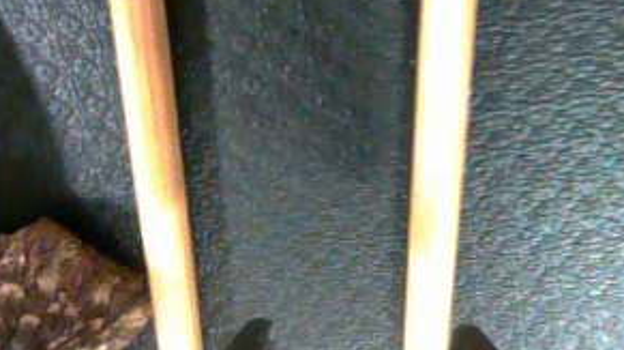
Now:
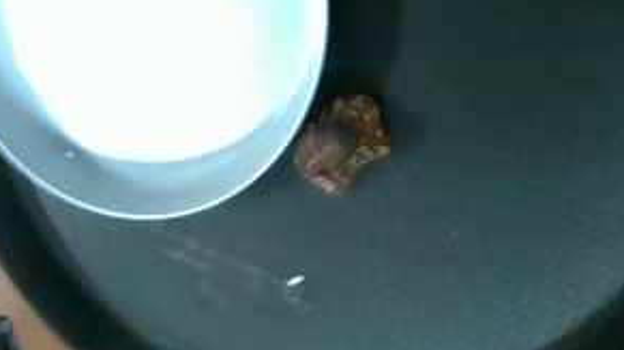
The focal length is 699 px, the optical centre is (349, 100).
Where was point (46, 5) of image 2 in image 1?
out of view
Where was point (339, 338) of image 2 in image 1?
out of view
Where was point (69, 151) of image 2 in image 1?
out of view
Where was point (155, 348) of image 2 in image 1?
out of view
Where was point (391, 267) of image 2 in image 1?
out of view
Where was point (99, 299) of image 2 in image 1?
out of view
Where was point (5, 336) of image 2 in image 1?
on the gripper
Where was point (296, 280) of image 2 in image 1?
out of view
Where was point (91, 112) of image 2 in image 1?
out of view
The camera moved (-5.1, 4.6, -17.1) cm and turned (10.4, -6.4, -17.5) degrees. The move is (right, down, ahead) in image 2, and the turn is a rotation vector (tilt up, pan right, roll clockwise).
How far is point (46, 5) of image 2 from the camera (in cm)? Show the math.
Same point in image 1: out of view, so can't triangulate
Depth by eye ≈ 32.8 cm
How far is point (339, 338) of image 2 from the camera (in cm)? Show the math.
Same point in image 1: out of view, so can't triangulate
Depth by eye ≈ 31.7 cm
